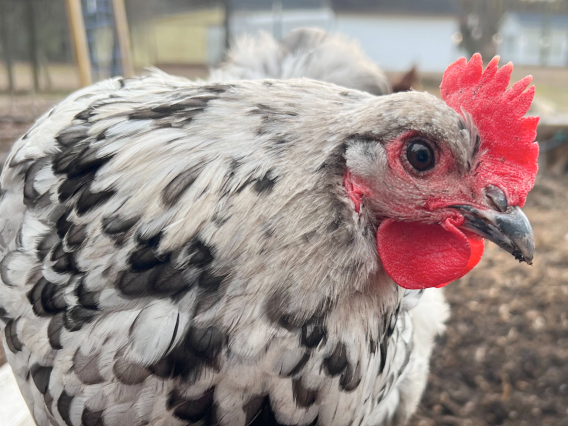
Q1. Is pixel <248, 200> or is the chicken at <302, 60> the farther one from the camera? Reply in plain English.
A1. The chicken at <302, 60>, I'd say.

Q2. How far is pixel <358, 207> from where the picture was taken? Reply in plain English.
A2. Depth: 76cm.

Q3. How far does the camera sit from pixel <382, 147>? Reply in plain English.
A3. 75cm, roughly.

